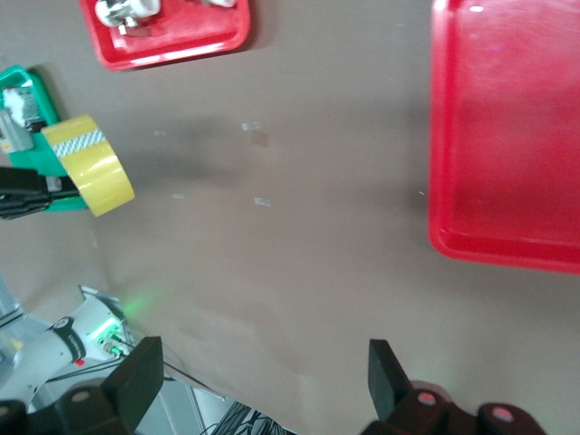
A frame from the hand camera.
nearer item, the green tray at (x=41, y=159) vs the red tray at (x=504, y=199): The red tray.
